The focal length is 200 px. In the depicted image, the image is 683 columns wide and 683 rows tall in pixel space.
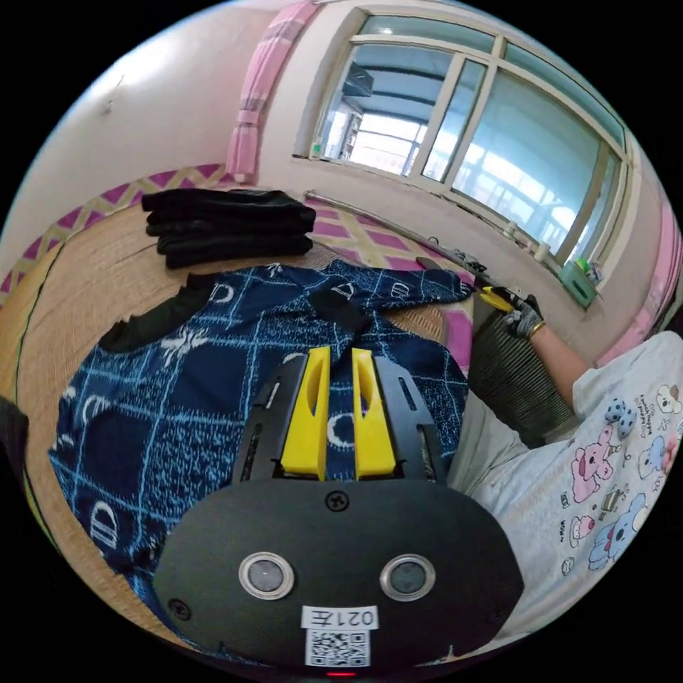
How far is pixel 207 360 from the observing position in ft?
0.857

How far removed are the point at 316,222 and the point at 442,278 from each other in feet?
2.063

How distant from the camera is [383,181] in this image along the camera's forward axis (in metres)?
1.027

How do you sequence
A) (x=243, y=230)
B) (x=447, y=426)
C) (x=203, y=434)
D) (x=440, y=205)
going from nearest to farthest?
(x=203, y=434)
(x=447, y=426)
(x=243, y=230)
(x=440, y=205)

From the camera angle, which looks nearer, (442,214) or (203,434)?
(203,434)

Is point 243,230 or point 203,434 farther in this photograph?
point 243,230

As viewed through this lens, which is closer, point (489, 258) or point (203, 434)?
point (203, 434)

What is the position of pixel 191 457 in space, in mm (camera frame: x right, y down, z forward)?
(-181, 129, 174)

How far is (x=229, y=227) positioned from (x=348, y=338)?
434 millimetres

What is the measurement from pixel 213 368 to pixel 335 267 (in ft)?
1.391

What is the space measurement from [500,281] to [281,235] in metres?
1.280

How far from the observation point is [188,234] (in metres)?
0.372

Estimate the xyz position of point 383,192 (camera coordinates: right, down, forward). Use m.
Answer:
(0.264, -1.032, 1.070)

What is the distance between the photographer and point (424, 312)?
0.523 metres

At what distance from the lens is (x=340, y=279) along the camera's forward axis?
0.483 m

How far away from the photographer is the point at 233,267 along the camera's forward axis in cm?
43.8

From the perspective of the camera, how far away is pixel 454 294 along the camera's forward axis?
656 millimetres

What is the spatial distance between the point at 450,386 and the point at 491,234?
1166 mm

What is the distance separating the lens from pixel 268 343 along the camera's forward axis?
1.018ft

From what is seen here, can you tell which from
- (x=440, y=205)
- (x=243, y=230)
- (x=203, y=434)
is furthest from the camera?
(x=440, y=205)

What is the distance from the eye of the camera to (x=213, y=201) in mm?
355

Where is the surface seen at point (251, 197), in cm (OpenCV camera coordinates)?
(-25.5, -41.7, 42.3)

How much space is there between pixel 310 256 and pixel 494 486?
0.813 metres
